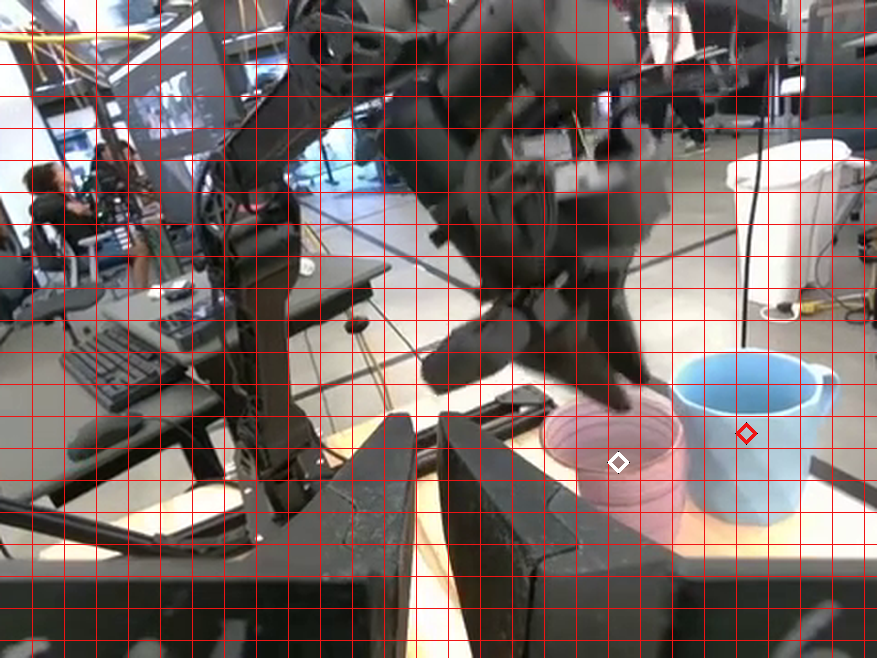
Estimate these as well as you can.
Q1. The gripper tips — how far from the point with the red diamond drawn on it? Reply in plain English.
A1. Around 350 mm, I'd say.

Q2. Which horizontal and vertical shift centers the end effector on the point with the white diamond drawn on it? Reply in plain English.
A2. You'd go 147 mm right and 156 mm down.

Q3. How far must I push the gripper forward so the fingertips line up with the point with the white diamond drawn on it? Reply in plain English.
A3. 229 mm from the fingertips.

